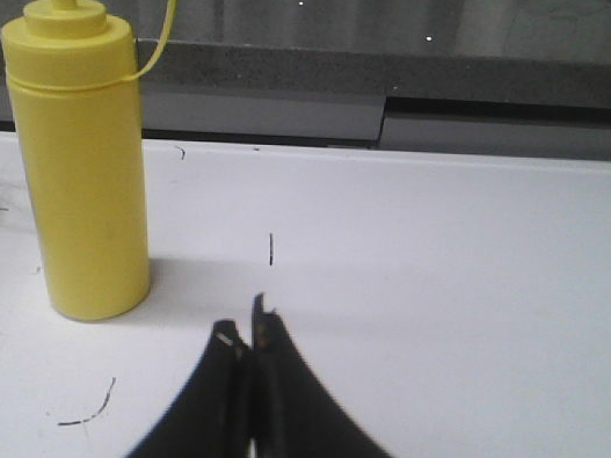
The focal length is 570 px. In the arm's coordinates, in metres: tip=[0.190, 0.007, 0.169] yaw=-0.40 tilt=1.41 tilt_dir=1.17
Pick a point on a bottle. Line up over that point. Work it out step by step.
Bottle: at (71, 53)
Going straight down, the gripper lands: below the picture
Gap right in the picture ≈ -0.078 m
Gap up in the picture ≈ 0.170 m
Picture right, in the arm's axes = (cos(yaw), sin(yaw)) = (cos(-0.40), sin(-0.40)) = (0.921, -0.389)
Picture up, in the arm's axes = (-sin(yaw), cos(yaw)) = (0.389, 0.921)
Move = gap right × picture right + gap up × picture up = -0.078 × (0.921, -0.389) + 0.170 × (0.389, 0.921) = (-0.006, 0.187) m
Goal = tip + move = (0.190, 0.007) + (-0.006, 0.187) = (0.184, 0.194) m
Length of the move = √((-0.006)² + 0.187²) = 0.187 m
Lined up already (within 0.02 m)? 0.187 ≥ 0.02, so no
